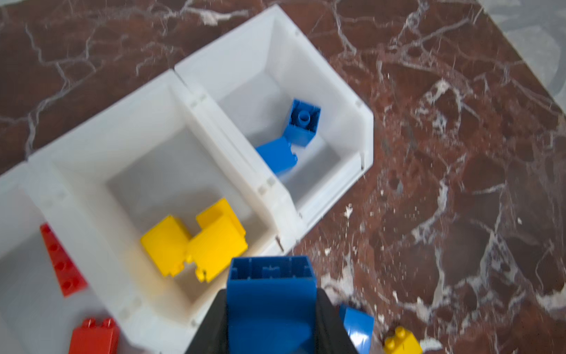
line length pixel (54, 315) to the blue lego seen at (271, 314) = 24.7 cm
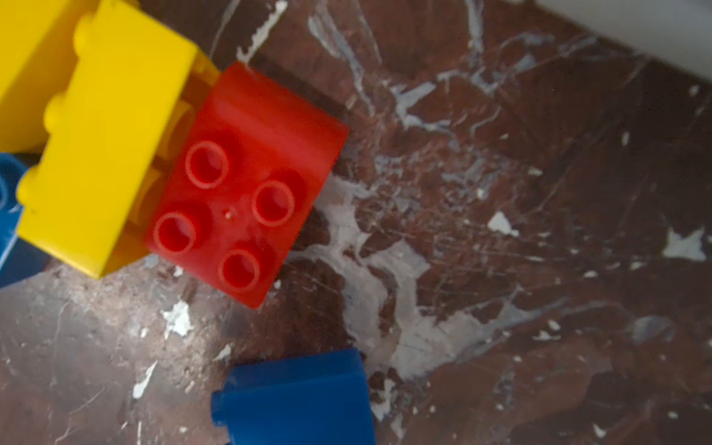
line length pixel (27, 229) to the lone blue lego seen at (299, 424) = 7.6 cm
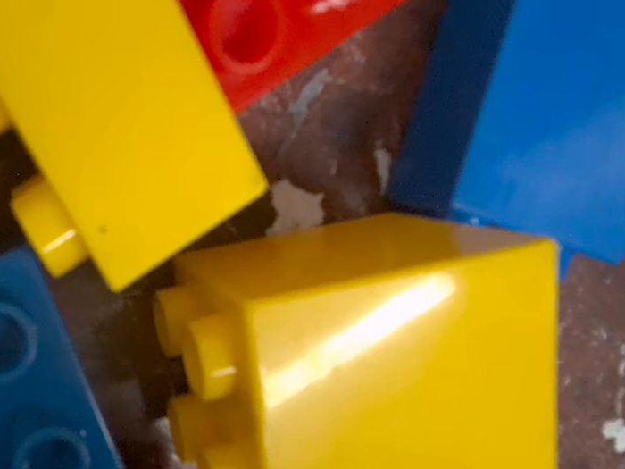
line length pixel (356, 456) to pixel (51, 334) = 3.9 cm
